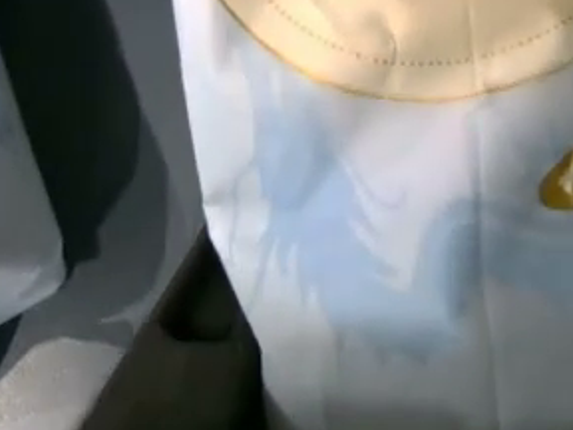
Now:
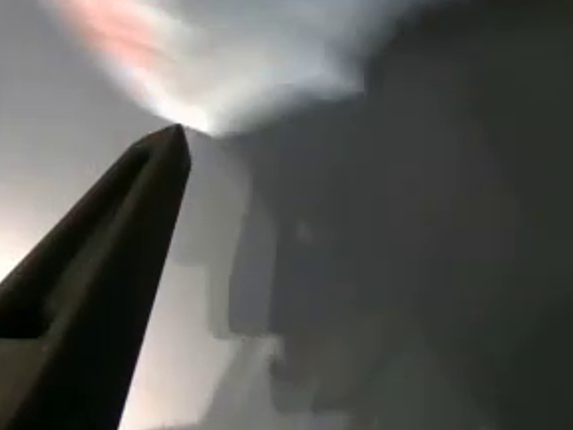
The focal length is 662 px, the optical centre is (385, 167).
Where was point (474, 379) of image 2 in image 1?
out of view
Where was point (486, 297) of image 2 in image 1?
out of view
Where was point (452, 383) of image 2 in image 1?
out of view
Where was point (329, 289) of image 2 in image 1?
out of view
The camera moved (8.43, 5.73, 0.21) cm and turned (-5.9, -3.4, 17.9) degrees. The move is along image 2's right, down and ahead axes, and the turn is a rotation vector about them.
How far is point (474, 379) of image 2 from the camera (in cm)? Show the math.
Same point in image 1: out of view, so can't triangulate
Estimated depth ≈ 21.4 cm
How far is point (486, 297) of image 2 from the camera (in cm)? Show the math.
Same point in image 1: out of view, so can't triangulate
Estimated depth ≈ 22.0 cm
